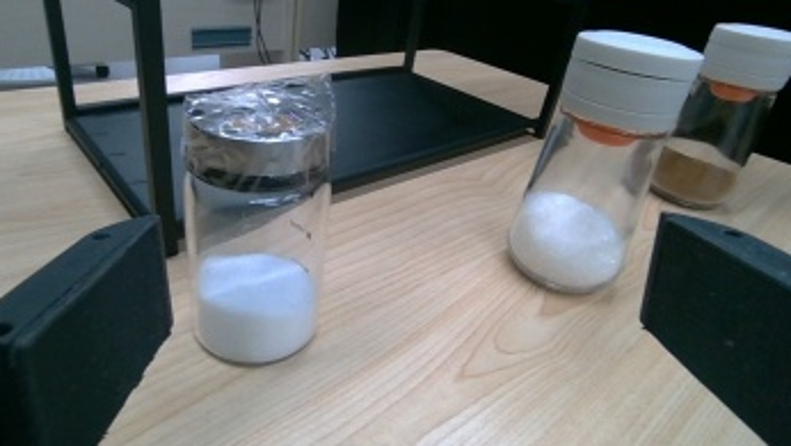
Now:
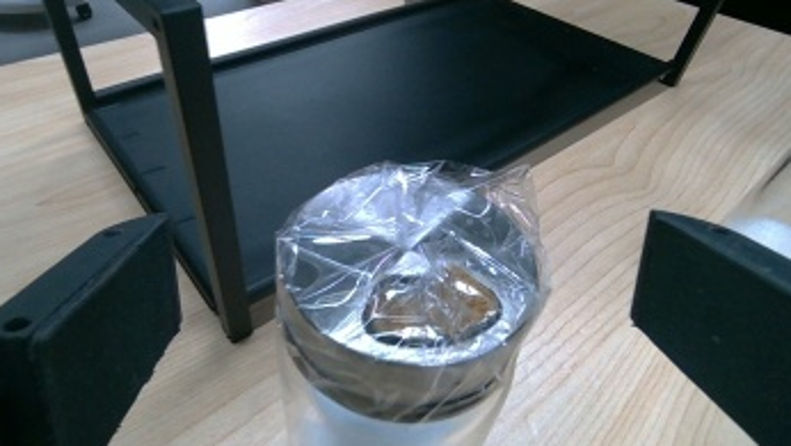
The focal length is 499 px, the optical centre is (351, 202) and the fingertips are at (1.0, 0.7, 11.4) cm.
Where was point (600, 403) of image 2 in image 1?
[430, 305]
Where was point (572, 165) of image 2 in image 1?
[448, 178]
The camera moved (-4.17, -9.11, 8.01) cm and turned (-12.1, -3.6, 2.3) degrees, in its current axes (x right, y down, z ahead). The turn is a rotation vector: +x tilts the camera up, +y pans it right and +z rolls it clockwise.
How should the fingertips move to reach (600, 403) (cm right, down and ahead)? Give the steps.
Match in image 1: (430, 305)
Lens distortion: small
Corrected for the turn = (430, 305) rotated by (12.1, 3.6, -2.3) degrees = (463, 195)
Parallax in y = 195 - 403 = -208 px
Pixels from centre = 195 - 202 = -7 px
Depth = (focal length × move down - pixels from centre × move ahead) / parallax = (499 × (-9.11) - (-7) × 8.01) / (-208) = (-4545.89 - (-56.07)) / (-208) = -4489.82 / (-208) = 21.6 cm
Right of the camera ≈ 10.9 cm
Down from the camera ≈ 8.8 cm
Offset = (right, down, depth) - fingertips = (10.9, 8.8, 21.6) - (1.0, 0.7, 11.4) = (9.9, 8.1, 10.2) cm
Between the fingers? no
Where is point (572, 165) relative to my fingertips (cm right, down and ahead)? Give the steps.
Match in image 1: (448, 178)
Lens distortion: small
Corrected for the turn = (448, 178) rotated by (12.1, 3.6, -2.3) degrees = (482, 64)
Parallax in y = 64 - 165 = -101 px
Pixels from centre = 64 - 202 = -138 px
Depth = (focal length × move down - pixels from centre × move ahead) / parallax = (499 × (-9.11) - (-138) × 8.01) / (-101) = (-4545.89 - (-1105.38)) / (-101) = -3440.51 / (-101) = 34.1 cm
Right of the camera = (x - centre x) × depth / focal length = (572 - 351) × 34.1 / 499 = 15.1 cm
Down from the camera = (y - centre y) × depth / focal length = (165 - 202) × 34.1 / 499 = -2.5 cm
Offset = (right, down, depth) - fingertips = (15.1, -2.5, 34.1) - (1.0, 0.7, 11.4) = (14.1, -3.2, 22.7) cm
Between the fingers? no
